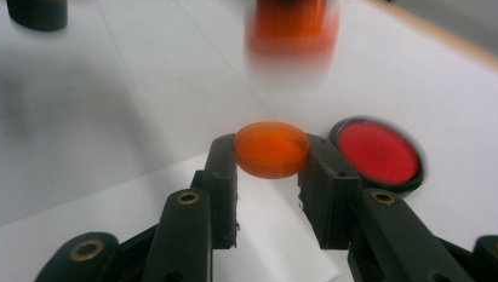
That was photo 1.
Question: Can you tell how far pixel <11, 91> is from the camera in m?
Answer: 0.200

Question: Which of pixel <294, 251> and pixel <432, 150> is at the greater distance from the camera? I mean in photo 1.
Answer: pixel <432, 150>

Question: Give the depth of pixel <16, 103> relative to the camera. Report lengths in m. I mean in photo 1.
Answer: 0.193

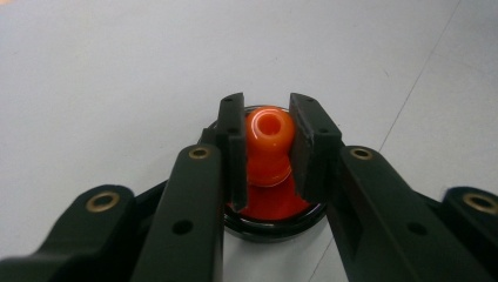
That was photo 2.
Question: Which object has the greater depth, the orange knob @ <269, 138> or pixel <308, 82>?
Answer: pixel <308, 82>

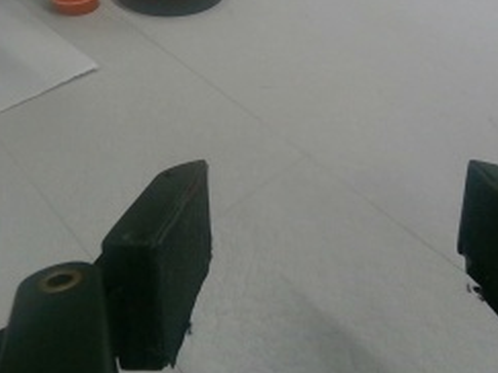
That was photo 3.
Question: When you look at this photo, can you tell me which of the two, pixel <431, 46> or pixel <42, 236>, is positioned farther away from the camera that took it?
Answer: pixel <431, 46>

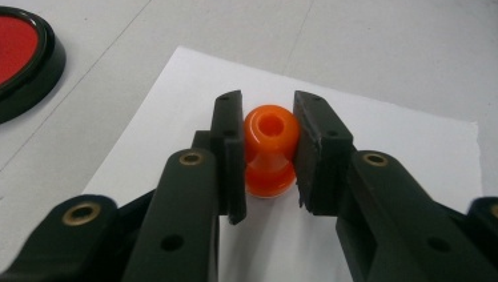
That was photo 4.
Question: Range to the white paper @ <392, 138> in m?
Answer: 0.127

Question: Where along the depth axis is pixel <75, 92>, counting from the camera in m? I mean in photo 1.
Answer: 0.208

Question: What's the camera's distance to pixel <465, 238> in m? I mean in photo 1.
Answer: 0.164

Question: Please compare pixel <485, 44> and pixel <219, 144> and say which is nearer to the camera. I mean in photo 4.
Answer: pixel <219, 144>

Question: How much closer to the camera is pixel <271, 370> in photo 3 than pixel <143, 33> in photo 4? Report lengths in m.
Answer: 0.022

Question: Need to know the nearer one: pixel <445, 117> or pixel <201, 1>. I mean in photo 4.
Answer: pixel <445, 117>

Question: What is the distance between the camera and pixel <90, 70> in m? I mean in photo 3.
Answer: 0.230

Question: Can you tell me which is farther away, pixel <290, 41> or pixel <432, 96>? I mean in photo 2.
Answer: pixel <290, 41>

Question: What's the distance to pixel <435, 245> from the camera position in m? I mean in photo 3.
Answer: 0.162

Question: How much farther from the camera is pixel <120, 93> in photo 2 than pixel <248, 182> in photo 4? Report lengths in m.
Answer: 0.052

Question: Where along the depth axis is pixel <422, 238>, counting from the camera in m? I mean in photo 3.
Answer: 0.164

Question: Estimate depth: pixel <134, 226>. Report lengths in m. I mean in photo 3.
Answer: 0.073

